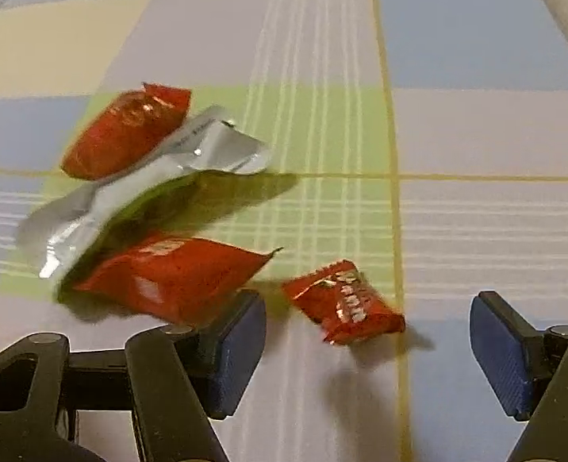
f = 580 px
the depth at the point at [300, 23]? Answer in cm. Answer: 37.7 centimetres
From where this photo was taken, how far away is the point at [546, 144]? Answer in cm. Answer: 26.6 centimetres
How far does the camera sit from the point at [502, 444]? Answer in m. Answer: 0.173 metres
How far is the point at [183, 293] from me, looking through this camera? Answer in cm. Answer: 20.1 centimetres
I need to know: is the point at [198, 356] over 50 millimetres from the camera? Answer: yep
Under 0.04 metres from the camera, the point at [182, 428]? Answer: nope
